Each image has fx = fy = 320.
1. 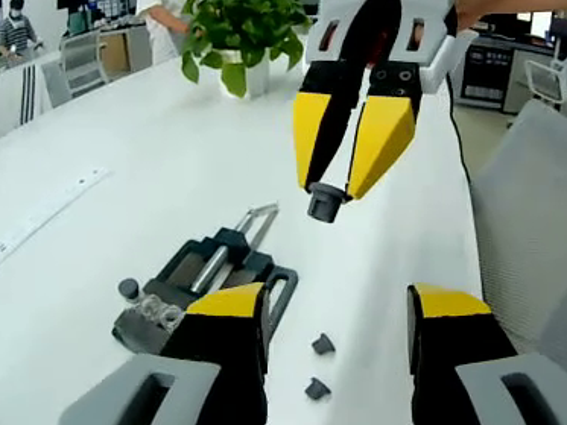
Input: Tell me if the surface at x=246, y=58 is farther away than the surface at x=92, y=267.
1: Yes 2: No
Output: 1
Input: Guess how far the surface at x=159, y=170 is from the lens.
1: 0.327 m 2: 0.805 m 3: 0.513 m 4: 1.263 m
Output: 3
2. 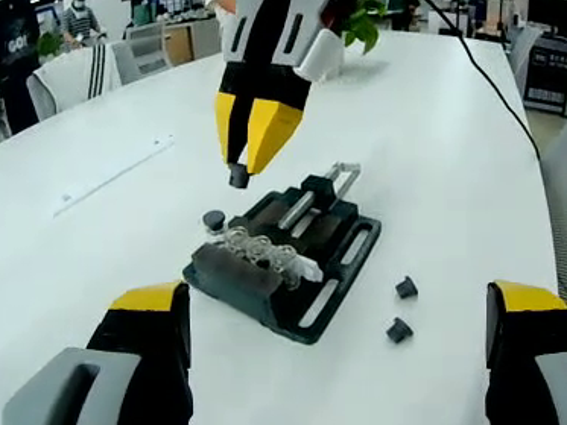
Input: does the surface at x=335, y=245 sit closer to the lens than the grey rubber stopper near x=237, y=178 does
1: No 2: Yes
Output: 1
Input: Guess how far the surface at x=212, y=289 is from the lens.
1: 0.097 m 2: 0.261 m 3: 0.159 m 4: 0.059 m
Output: 2
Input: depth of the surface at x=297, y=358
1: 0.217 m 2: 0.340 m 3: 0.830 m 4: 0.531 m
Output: 1
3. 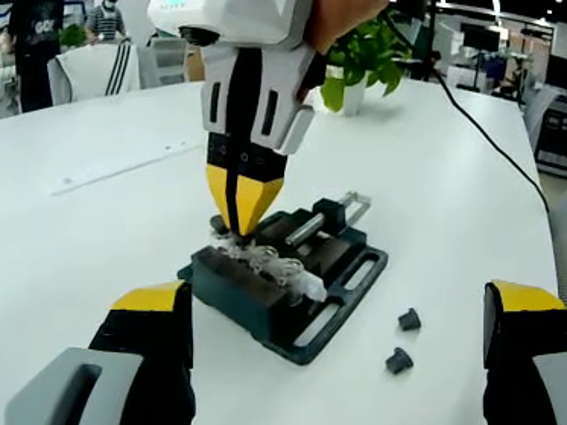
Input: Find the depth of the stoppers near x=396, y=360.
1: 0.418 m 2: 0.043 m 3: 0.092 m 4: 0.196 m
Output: 4
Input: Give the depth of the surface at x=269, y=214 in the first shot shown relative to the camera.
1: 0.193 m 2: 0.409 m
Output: 2
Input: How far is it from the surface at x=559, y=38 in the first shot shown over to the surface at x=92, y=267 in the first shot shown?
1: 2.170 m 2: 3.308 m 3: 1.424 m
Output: 2
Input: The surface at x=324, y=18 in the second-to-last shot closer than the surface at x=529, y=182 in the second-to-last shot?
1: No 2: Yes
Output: 2
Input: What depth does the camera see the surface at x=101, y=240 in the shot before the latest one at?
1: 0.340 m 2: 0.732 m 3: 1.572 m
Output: 1
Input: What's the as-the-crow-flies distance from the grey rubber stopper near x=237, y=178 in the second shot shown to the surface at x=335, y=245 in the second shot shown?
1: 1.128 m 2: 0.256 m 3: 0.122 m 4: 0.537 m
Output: 3
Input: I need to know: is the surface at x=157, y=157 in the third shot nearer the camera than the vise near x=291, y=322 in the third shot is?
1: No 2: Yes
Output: 1
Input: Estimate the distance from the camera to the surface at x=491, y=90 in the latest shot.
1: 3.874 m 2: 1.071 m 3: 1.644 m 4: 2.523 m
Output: 1
